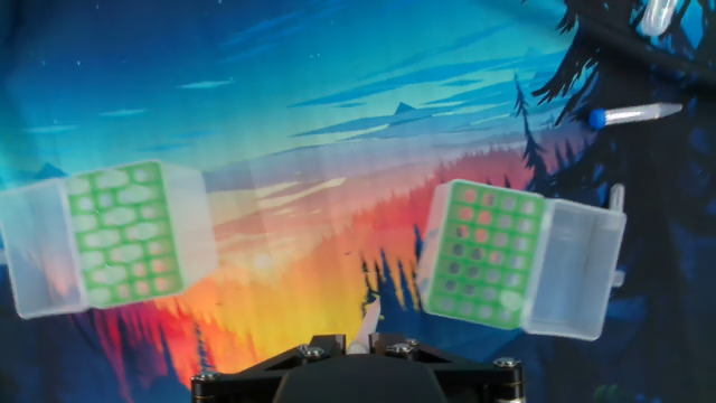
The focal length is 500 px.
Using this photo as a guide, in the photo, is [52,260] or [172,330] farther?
[172,330]

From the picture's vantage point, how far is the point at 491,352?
1.970 ft

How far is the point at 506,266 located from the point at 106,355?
47.0cm

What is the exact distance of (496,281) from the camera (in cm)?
46.0

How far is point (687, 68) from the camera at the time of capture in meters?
0.572

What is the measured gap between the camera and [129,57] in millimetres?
589

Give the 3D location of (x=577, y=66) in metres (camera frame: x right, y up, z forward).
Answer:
(0.250, 0.165, 0.588)

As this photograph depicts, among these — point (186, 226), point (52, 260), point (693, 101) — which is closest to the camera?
point (186, 226)

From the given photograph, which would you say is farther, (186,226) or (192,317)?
(192,317)

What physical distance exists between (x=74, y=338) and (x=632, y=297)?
0.660m

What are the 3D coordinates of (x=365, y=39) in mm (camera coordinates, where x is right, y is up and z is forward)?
(3, 196, 589)

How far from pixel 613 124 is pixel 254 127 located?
0.418 meters

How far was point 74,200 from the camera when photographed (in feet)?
1.508

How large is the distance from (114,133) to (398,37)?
1.147 feet

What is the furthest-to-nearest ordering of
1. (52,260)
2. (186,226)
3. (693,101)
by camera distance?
(693,101) → (52,260) → (186,226)

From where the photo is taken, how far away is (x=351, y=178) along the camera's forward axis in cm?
59.4

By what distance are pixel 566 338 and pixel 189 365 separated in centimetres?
44.8

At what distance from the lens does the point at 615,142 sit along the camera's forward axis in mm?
591

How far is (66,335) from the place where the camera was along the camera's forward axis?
59.7cm

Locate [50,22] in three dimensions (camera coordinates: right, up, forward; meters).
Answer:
(-0.362, 0.216, 0.587)

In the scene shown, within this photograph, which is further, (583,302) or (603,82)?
(603,82)

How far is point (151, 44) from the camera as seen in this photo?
1.932ft

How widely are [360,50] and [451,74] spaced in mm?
109
